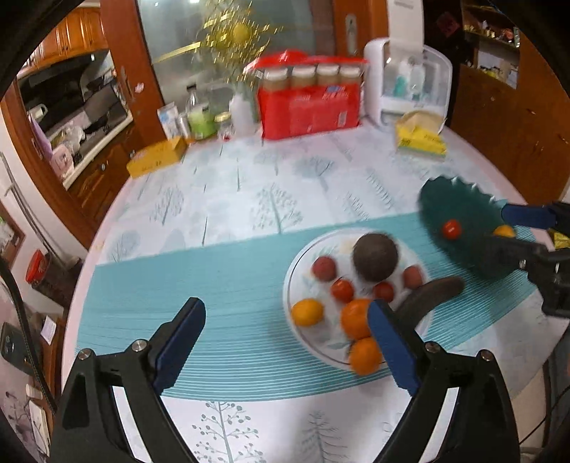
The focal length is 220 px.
Check whether the distance from the camera to point (188, 234) is below 19 centimeters. Answer: no
How far off is point (264, 80) from whoever took this picture (centimetres)? Answer: 39.6
How far does point (381, 406) lie from the point of view of this shot (centimetres)? Answer: 16.9
How far is point (154, 184) from me, looking through this camera (centimetres)? Answer: 49.1
I need to know if point (427, 268) is closer than 40 centimeters to the camera. Answer: yes
Point (161, 196) — depth (centimetres)? Answer: 44.8
